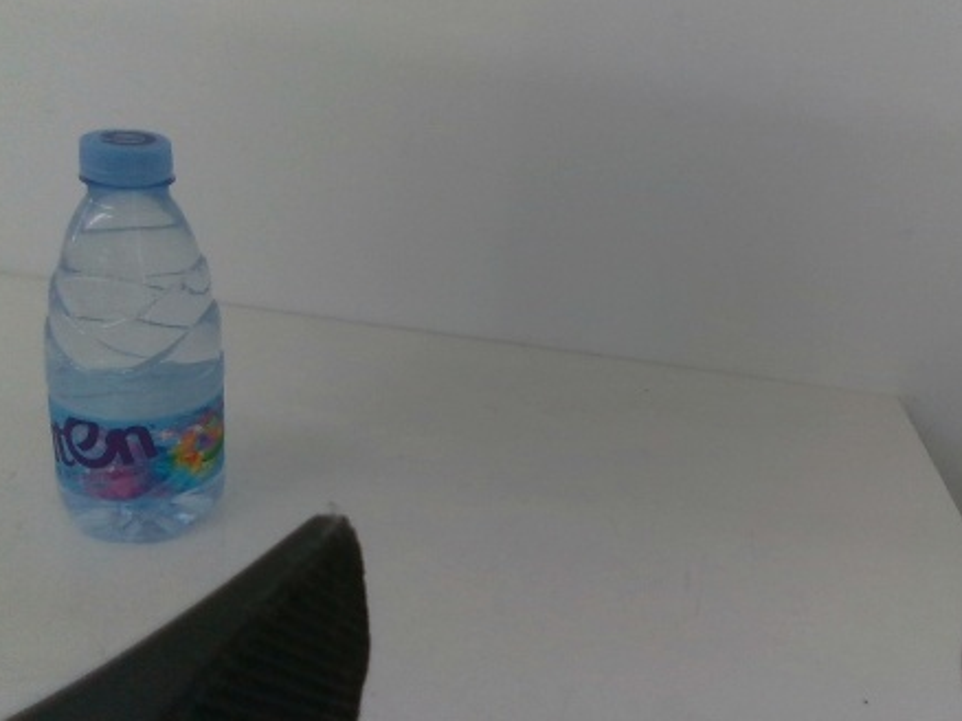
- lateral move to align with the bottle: Left 191 mm
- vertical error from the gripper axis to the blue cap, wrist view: Up 5 mm
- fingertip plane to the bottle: 255 mm
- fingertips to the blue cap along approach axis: 263 mm
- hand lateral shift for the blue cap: Left 187 mm
